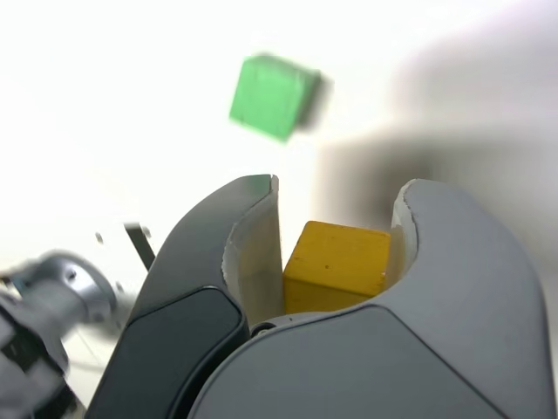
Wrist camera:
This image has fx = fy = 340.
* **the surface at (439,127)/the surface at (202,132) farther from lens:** surface at (202,132)
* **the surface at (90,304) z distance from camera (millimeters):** 383
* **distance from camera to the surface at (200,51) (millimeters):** 234
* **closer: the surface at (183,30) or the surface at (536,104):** surface at (536,104)
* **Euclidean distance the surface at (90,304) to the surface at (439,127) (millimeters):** 391
